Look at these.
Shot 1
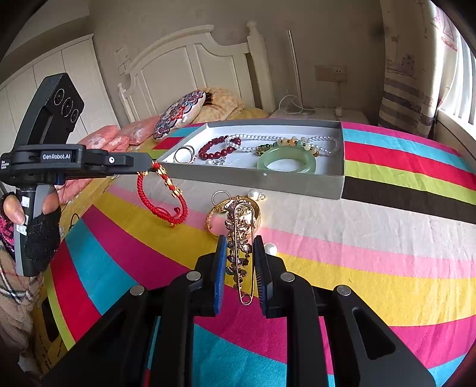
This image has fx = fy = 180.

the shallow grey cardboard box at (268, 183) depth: 0.21 m
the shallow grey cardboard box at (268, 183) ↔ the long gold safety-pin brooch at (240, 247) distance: 0.11 m
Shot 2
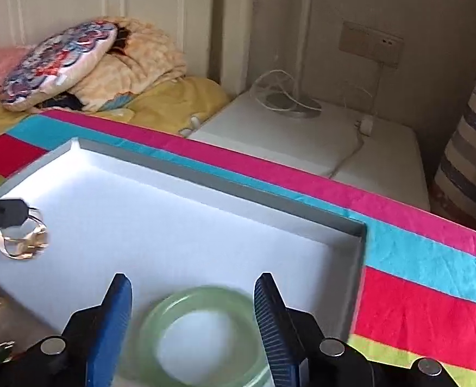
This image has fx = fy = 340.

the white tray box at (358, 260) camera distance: 0.22 m
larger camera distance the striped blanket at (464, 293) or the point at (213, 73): the point at (213, 73)
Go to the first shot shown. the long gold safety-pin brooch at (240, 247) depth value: 0.12 m
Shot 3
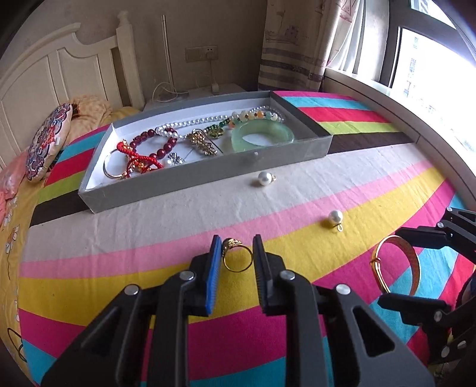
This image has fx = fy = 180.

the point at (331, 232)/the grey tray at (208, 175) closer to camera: the point at (331, 232)
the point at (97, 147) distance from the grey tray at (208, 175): 0.17 m
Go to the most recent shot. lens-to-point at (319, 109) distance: 0.32 m
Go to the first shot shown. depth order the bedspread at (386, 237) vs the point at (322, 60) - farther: the point at (322, 60)
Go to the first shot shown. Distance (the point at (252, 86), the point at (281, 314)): 1.14 m
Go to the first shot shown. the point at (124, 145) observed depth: 1.11 m
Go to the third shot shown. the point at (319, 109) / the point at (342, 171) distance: 0.20 m
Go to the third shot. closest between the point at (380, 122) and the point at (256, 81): the point at (380, 122)
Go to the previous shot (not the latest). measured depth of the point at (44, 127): 0.40 m
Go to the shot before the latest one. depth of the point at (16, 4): 1.10 m
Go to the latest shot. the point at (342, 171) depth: 0.20 m
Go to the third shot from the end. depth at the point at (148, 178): 0.33 m
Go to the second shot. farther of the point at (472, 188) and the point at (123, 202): the point at (472, 188)
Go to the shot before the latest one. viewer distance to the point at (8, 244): 0.21 m
